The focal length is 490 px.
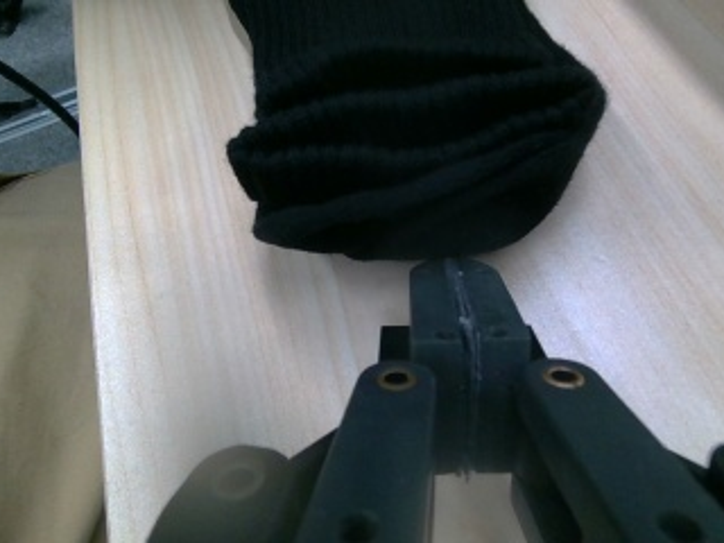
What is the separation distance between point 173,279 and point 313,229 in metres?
0.06

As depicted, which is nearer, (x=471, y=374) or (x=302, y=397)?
(x=471, y=374)

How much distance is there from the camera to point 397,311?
11.6 cm

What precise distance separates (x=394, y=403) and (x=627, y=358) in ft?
0.21

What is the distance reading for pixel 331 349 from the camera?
0.377ft

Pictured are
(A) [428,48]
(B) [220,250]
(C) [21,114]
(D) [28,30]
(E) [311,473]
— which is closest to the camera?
(E) [311,473]

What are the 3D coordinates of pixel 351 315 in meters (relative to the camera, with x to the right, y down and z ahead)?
(-0.002, 0.011, 0.118)

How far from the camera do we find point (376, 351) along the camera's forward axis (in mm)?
113

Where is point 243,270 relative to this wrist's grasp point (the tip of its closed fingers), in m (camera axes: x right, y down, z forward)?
(-0.049, -0.009, 0.018)

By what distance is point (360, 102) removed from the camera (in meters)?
0.10

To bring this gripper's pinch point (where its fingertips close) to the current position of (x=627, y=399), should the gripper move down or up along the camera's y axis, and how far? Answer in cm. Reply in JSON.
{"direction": "down", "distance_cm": 1.8}

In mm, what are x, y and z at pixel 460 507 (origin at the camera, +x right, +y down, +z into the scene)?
(19, 46, 93)

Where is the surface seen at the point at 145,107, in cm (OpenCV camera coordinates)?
(-6.8, -5.2, 16.2)

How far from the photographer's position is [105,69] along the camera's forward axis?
0.17 meters

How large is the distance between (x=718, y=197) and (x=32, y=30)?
61.64 inches

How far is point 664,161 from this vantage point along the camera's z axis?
0.12 metres

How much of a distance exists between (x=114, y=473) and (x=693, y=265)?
0.14 m

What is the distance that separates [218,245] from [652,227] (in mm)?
110

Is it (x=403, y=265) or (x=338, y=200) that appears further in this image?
(x=403, y=265)

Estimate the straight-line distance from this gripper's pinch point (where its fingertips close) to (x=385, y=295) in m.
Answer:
0.01

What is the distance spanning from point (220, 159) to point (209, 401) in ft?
0.23

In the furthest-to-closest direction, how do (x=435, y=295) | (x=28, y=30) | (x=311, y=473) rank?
(x=28, y=30), (x=435, y=295), (x=311, y=473)

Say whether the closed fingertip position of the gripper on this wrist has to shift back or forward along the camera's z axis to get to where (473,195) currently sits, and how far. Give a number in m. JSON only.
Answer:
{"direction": "back", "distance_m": 0.017}

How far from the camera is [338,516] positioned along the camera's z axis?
4.8cm

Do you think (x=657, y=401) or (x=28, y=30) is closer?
(x=657, y=401)

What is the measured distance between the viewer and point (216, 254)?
13.2 cm

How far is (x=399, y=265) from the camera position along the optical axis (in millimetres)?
122
